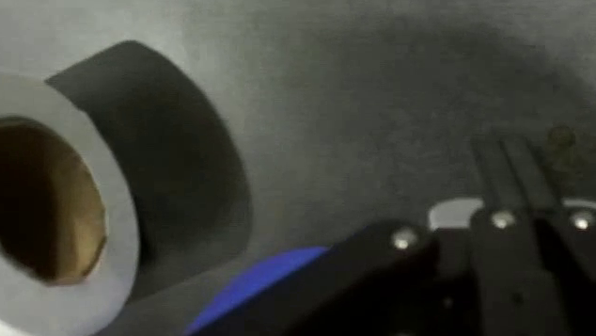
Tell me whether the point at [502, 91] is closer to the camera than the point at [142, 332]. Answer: yes
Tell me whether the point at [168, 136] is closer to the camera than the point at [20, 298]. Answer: no
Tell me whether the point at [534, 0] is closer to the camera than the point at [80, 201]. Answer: yes
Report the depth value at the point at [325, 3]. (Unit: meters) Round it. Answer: approx. 0.17 meters
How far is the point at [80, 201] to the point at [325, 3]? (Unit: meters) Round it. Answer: approx. 0.08 meters
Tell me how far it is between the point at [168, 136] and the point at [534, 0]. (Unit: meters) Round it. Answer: approx. 0.10 meters
